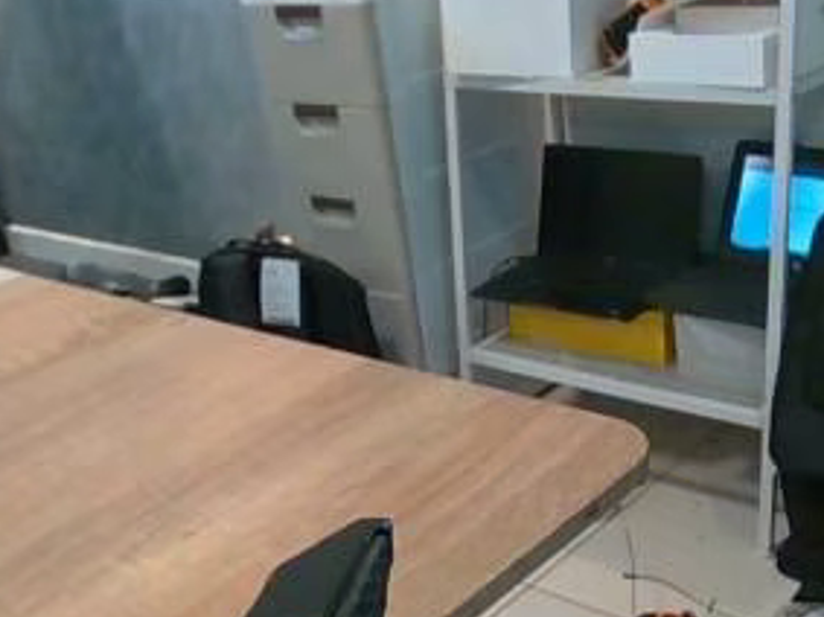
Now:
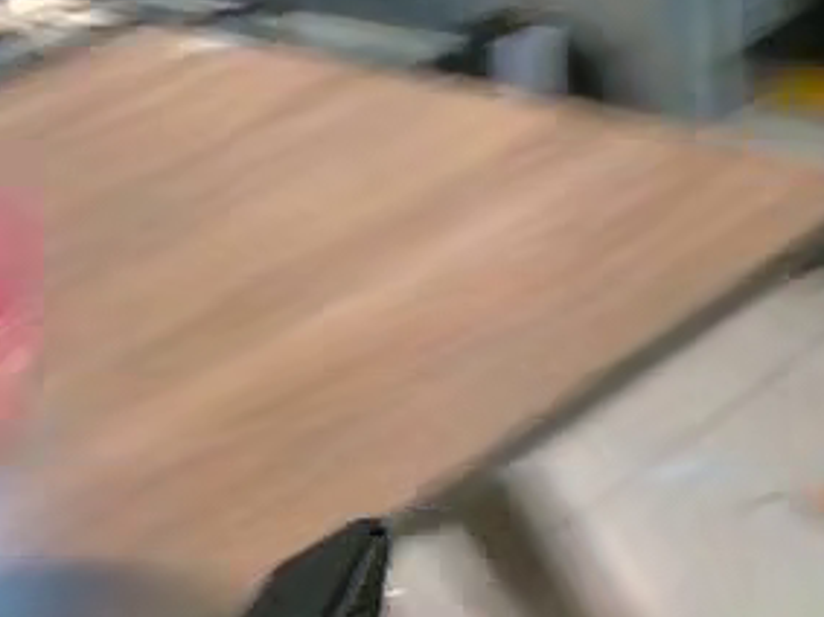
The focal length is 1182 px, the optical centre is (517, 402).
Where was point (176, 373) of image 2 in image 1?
out of view
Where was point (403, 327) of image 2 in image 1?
[223, 581]
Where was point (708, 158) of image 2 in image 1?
[502, 418]
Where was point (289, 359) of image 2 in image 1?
[106, 615]
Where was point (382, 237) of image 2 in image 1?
[190, 487]
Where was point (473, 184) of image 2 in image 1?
[277, 435]
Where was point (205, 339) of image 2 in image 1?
[7, 593]
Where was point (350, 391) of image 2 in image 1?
out of view
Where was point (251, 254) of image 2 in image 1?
[49, 502]
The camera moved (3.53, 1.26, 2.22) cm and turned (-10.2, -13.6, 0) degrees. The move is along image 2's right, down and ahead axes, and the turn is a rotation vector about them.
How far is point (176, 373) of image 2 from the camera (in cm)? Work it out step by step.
Same point in image 1: out of view, so can't triangulate
Depth by eye ≈ 39.4 cm
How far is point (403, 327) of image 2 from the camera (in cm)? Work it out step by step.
Same point in image 1: (223, 581)
Lens distortion: small
Without the rotation = (223, 581) rotated by (10.2, 13.6, 0) degrees = (512, 366)
Shift in x = 512 - 403 = 109 px
Pixels from centre = 512 - 517 = -5 px
Depth = (focal length × move right - pixels from centre × move ahead) / shift = (1182 × 3.53 - (-5) × 2.22) / 109 = (4172.46 - (-11.1)) / 109 = 4183.56 / 109 = 38.4 cm
